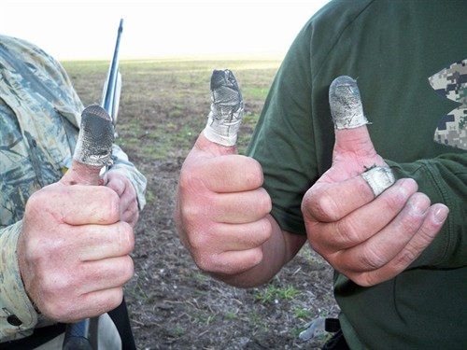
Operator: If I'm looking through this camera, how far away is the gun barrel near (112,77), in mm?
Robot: 1491 millimeters
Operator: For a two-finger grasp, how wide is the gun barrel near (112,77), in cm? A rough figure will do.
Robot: 2 centimeters
